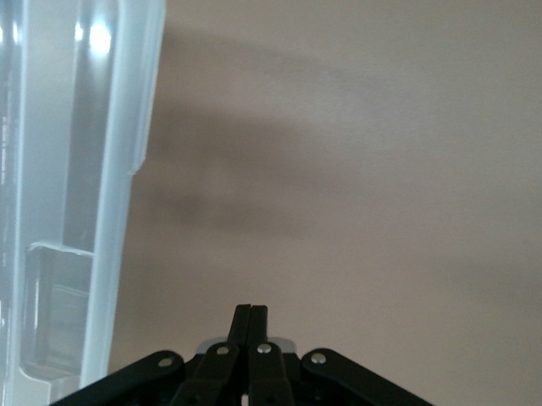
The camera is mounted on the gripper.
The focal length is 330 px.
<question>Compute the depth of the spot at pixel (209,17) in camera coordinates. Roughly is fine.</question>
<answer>Looks like 12 inches.</answer>
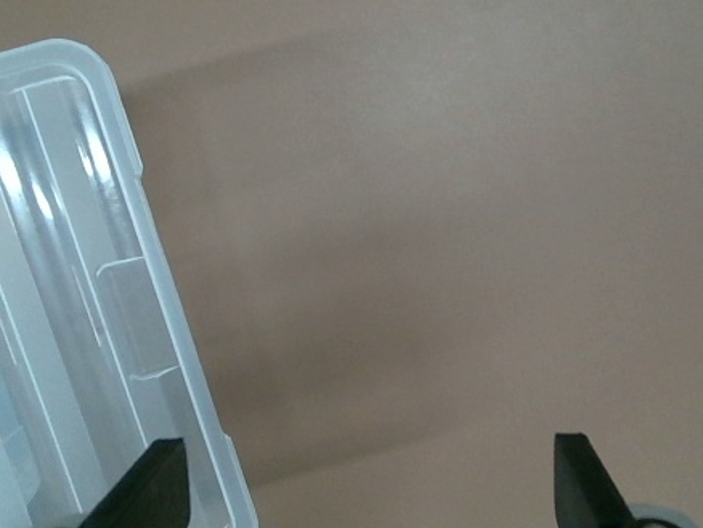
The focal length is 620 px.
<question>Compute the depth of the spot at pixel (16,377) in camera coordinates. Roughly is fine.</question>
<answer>Looks like 25 inches.</answer>
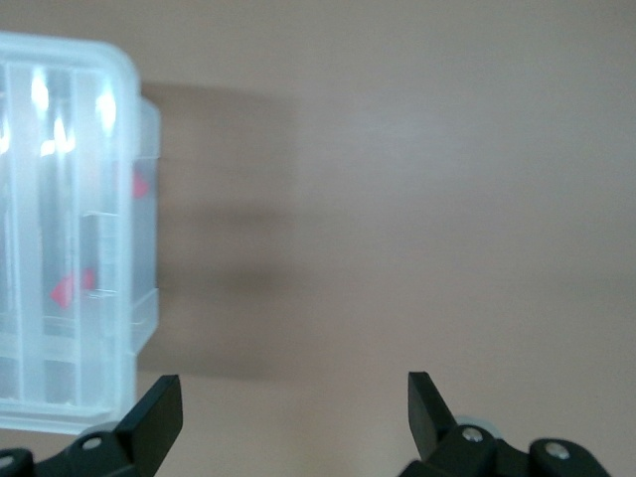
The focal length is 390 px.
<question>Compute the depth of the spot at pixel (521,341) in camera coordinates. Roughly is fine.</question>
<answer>Looks like 22 inches.</answer>
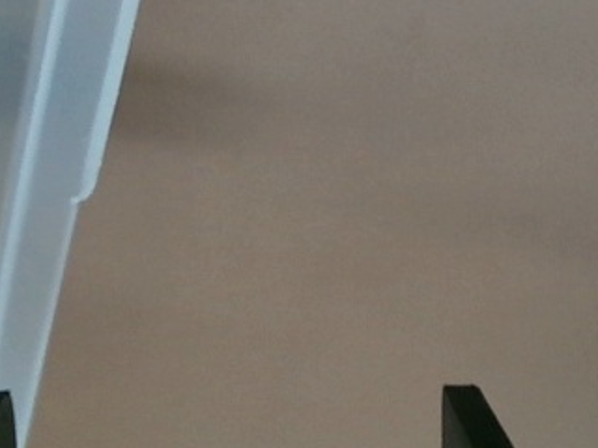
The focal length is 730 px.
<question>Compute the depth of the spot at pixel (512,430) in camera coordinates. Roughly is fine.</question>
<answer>Looks like 19 inches.</answer>
